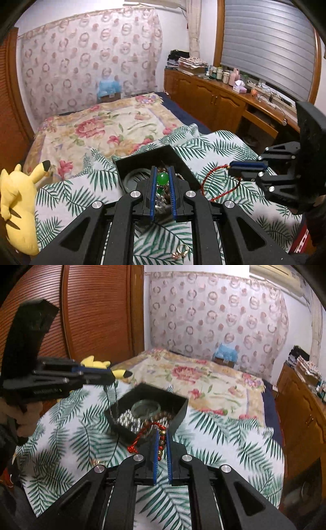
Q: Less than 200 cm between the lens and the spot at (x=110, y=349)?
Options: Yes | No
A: Yes
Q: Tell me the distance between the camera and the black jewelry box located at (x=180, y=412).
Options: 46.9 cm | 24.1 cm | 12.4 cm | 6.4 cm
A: 24.1 cm
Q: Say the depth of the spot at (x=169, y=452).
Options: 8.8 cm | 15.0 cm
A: 8.8 cm
